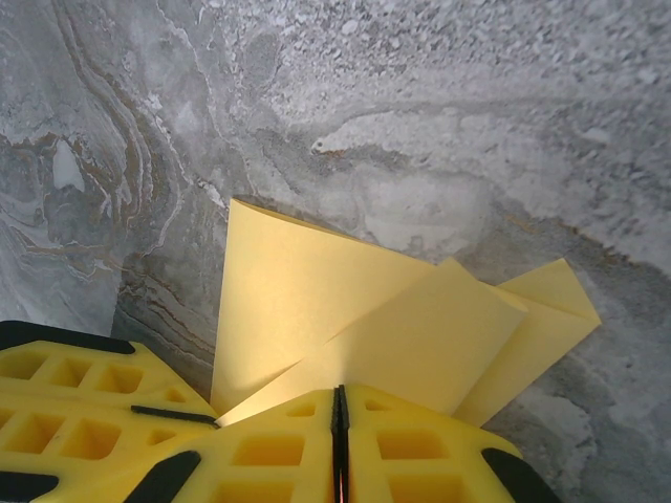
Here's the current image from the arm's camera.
### Measure the straight-line distance from the spot at 483,78 to the spot at 330,331. Answer in m. Format: JSON
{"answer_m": 0.060}

### The spot at 139,364 is less than 0.3 metres from camera, true? Format: JSON
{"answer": true}

### Tell me the distance between the spot at 139,364 and the spot at 221,90. Answer in m. Format: JSON
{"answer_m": 0.079}

### Quick one: depth of the spot at 221,90 in m? Format: JSON
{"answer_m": 0.100}

### Tell me: the spot at 552,163 or the spot at 330,331, which is nearer the camera? Format: JSON
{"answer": "spot at 552,163"}

### Between the spot at 218,210 and the spot at 543,206, which is nearer the lens? Format: JSON
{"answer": "spot at 543,206"}

### I'd like the distance from the camera to the spot at 483,78. Answer in m. Format: JSON
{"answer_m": 0.068}

